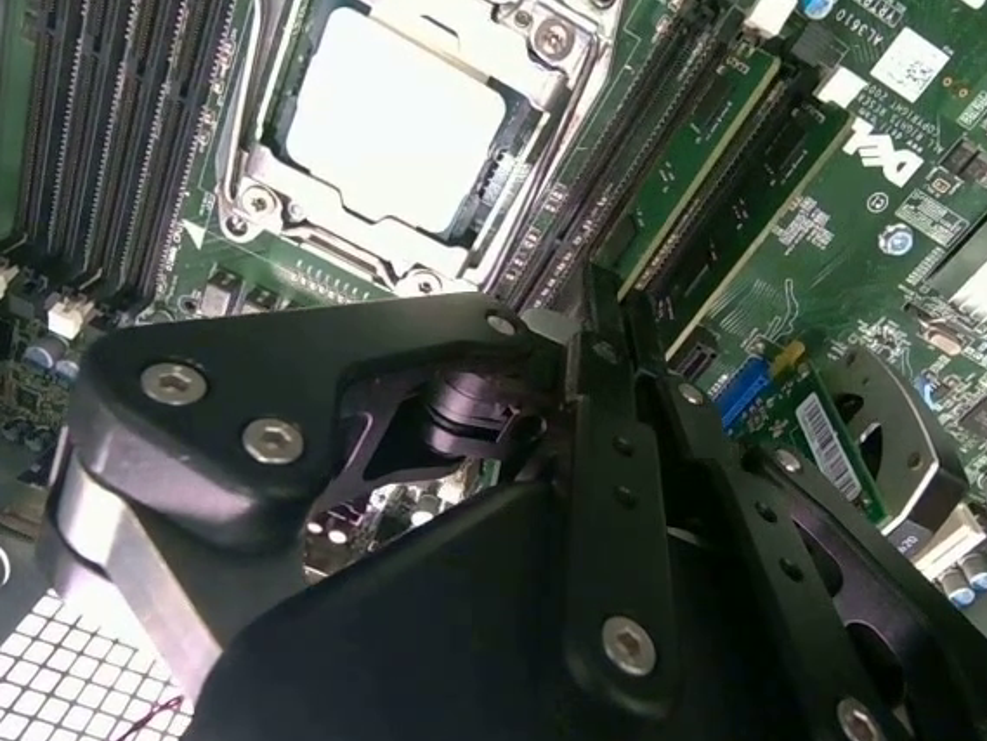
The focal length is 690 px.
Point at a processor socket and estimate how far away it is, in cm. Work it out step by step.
Location: (429, 85)
Opposite edges: (244, 73), (569, 147)
Size in the image = sqrt((569 - 244)^2 + (147 - 73)^2) = 333 px
True size ≈ 7.7 cm
Depth = focal length * true size / size in the image = 690 * 7.7 / 333 = 16.0 cm
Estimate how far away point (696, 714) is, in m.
0.066
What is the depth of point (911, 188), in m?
0.165
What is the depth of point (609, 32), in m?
0.150
